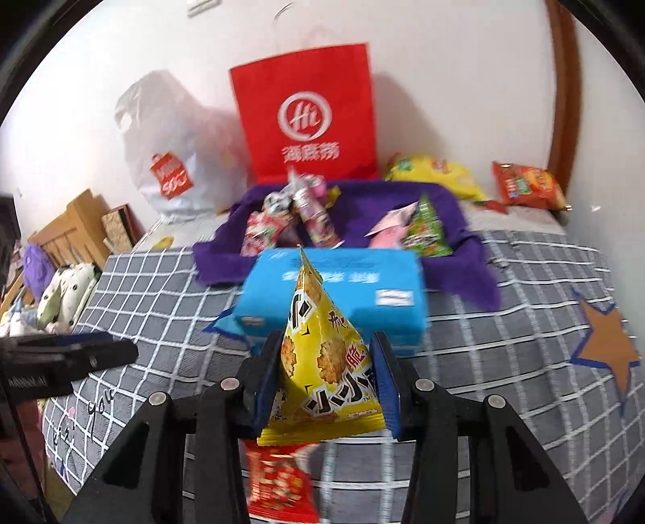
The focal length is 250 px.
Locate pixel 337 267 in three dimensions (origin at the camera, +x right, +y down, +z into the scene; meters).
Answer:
(0.008, -0.006, 0.210)

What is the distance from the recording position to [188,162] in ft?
1.181

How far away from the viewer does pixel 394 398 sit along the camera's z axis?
0.071 meters

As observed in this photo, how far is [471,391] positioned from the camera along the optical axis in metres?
0.168

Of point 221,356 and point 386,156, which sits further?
point 386,156

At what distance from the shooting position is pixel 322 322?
0.092 meters

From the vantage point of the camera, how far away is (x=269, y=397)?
7.8 centimetres

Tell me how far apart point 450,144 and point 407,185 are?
0.613 feet

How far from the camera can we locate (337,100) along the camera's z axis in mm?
309

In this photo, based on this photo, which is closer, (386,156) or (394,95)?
(394,95)

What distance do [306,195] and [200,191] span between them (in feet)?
0.799

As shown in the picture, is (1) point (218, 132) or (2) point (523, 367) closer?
(2) point (523, 367)

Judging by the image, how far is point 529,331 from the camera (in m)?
0.191

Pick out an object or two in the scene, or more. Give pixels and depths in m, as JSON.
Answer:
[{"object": "orange-red bag", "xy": [528, 184], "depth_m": 0.358}, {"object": "red snack packet", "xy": [280, 484], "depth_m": 0.116}, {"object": "big yellow chip bag", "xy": [435, 173], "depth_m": 0.389}, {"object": "yellow triangular snack bag", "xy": [323, 363], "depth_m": 0.089}]

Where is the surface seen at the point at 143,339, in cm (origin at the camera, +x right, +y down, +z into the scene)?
(-23.0, 8.2, 24.0)

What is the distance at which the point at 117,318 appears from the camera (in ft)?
0.890

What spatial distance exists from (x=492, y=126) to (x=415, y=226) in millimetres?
370
